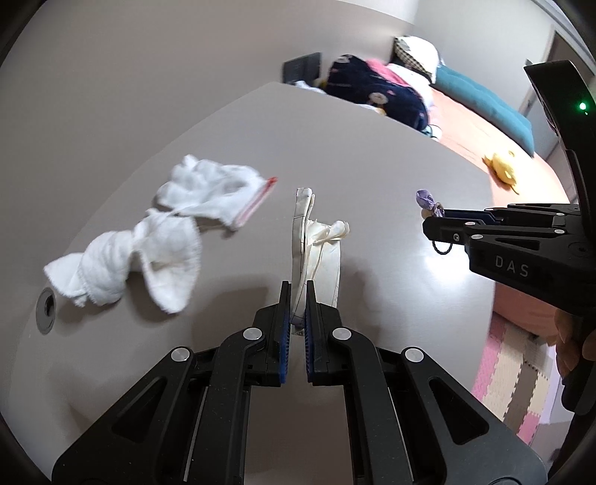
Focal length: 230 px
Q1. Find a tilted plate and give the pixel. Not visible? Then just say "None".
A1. None

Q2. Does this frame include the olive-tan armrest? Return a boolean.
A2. false

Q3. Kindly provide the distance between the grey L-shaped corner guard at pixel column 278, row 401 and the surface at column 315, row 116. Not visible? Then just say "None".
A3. None

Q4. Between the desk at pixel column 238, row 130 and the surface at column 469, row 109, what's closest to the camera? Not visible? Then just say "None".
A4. the desk at pixel column 238, row 130

